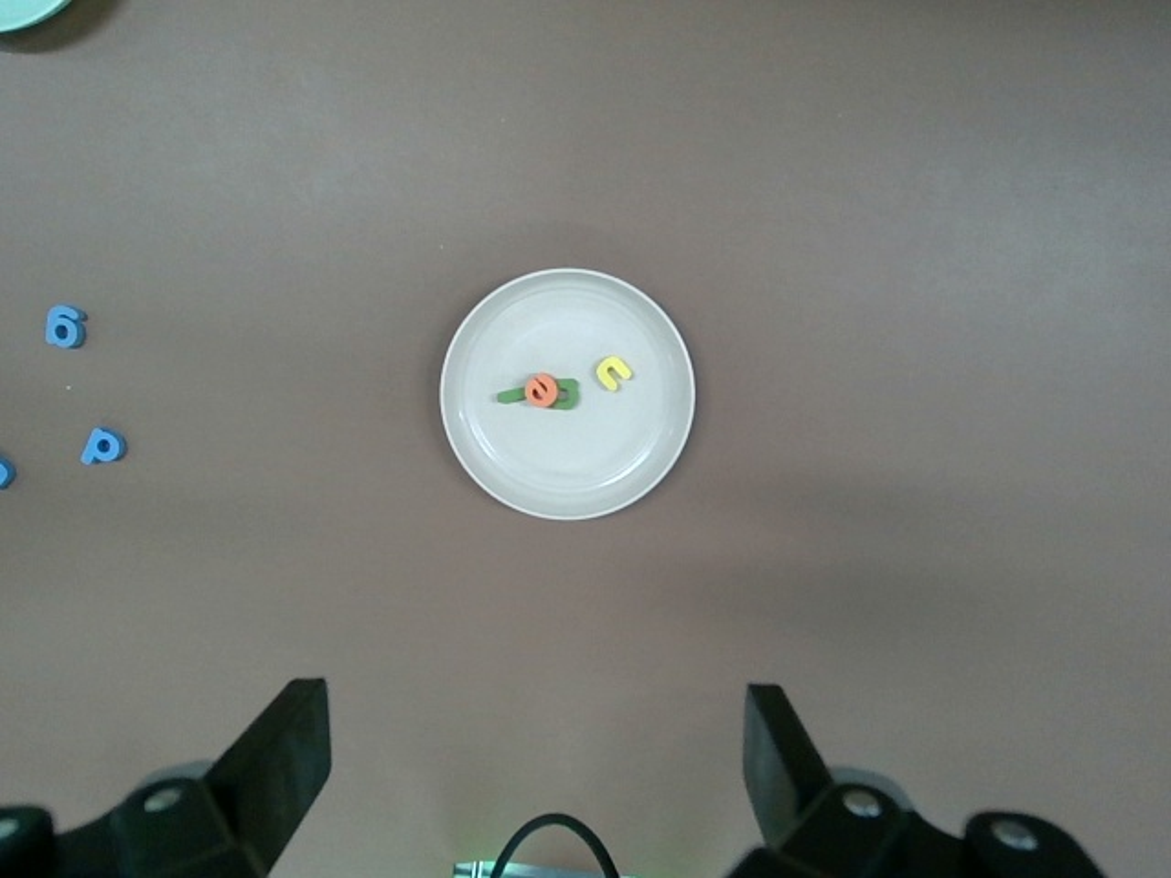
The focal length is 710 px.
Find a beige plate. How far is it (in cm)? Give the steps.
Location: (549, 467)
Edges: (440, 395), (694, 395)
Size in the image = 694 - 440 = 254 px
Real size ~ 20.0 cm
Distance = focal length * real size / size in the image = 710 * 20.0 / 254 = 55.9 cm
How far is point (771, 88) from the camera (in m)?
0.527
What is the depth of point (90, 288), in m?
0.569
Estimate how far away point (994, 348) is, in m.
0.563
